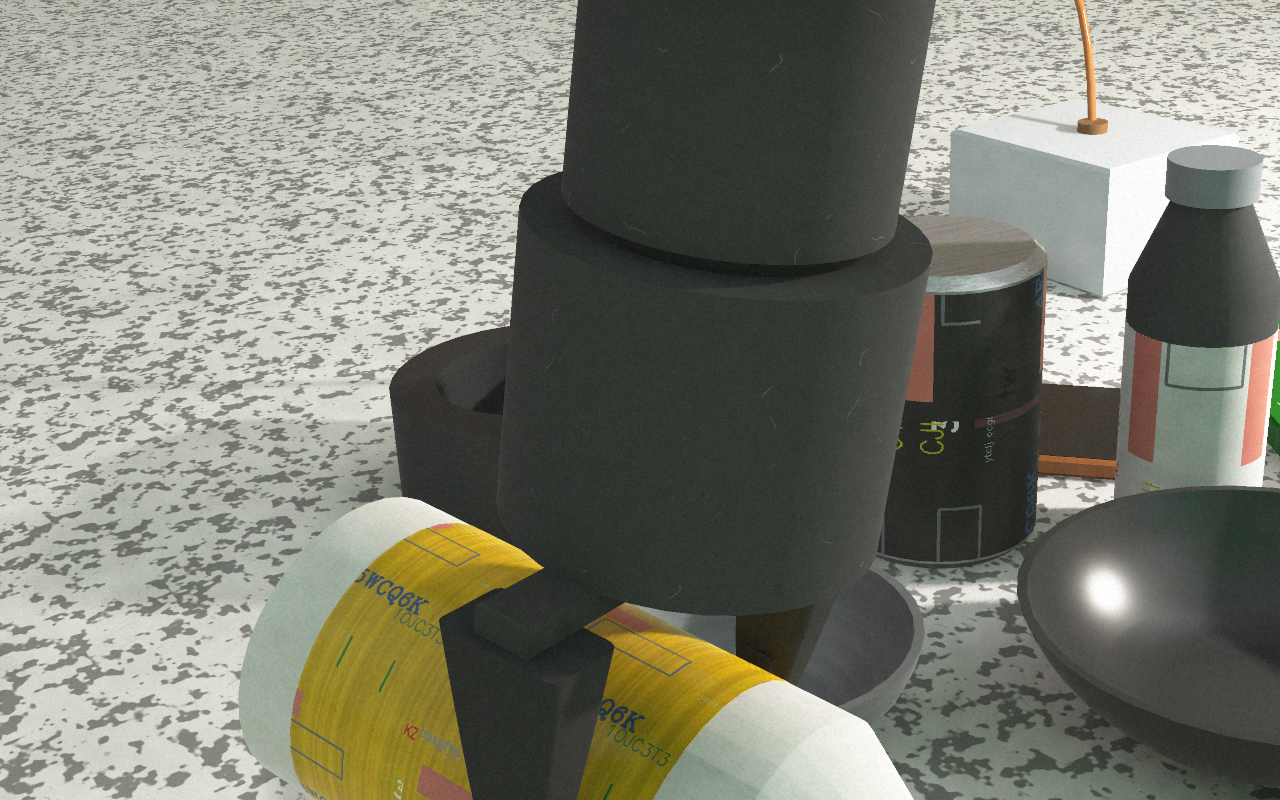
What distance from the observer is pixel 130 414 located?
772 millimetres

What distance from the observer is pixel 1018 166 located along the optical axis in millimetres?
861

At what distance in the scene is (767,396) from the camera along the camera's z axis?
0.249 metres

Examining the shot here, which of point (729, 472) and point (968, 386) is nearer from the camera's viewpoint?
point (729, 472)

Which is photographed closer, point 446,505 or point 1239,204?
point 1239,204

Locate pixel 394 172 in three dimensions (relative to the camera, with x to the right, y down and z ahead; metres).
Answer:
(-0.161, -0.149, 1.117)

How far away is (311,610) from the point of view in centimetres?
32.8

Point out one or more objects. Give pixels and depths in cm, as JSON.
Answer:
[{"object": "can", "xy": [970, 400], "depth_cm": 57.5}]

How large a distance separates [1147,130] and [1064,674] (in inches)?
18.40

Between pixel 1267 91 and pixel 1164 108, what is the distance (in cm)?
8.6

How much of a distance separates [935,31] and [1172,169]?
0.901 m

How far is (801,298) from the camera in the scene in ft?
0.801

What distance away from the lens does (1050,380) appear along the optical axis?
0.752 m

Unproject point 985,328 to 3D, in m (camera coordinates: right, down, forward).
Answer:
(0.115, -0.024, 0.566)

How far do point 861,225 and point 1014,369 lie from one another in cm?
34.0

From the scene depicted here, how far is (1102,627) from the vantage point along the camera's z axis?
1.775 feet

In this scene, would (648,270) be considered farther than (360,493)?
No

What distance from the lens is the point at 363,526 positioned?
34.0 cm
